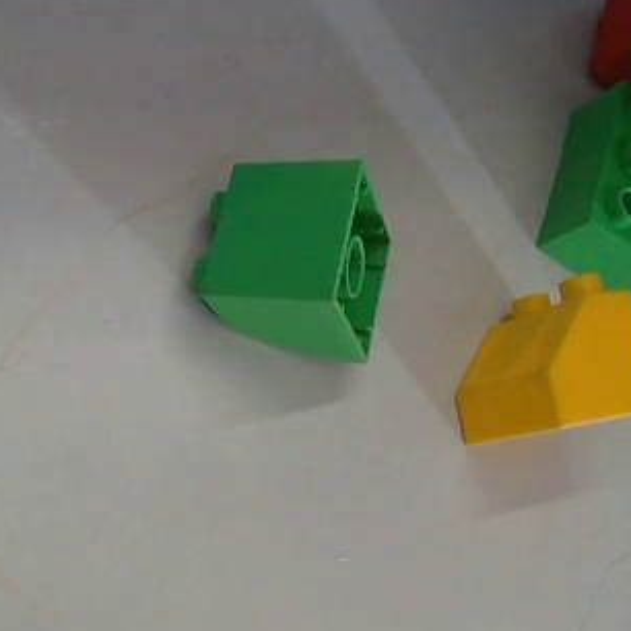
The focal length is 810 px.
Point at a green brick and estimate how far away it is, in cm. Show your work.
Position in the image: (291, 256)
Endpoints: (275, 346), (311, 162)
Size in pixels = √((311 − 275)² + (346 − 162)²) = 187 px
Real size ≈ 3.9 cm
Distance = focal length × real size ÷ size in pixels = 810 × 3.9 ÷ 187 = 16.9 cm
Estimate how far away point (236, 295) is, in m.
0.162
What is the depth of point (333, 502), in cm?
18.2
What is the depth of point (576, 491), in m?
0.212
